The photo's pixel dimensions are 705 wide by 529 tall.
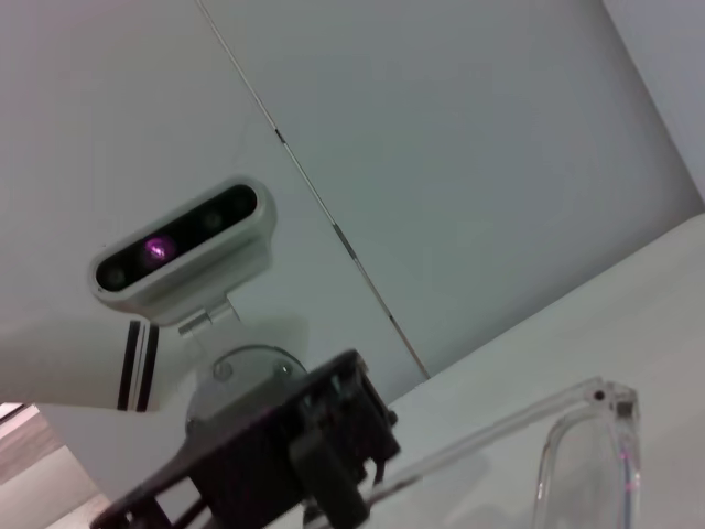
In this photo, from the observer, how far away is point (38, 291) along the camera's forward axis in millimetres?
648

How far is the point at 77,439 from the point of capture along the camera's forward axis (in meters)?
0.691

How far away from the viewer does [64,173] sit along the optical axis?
0.644 metres
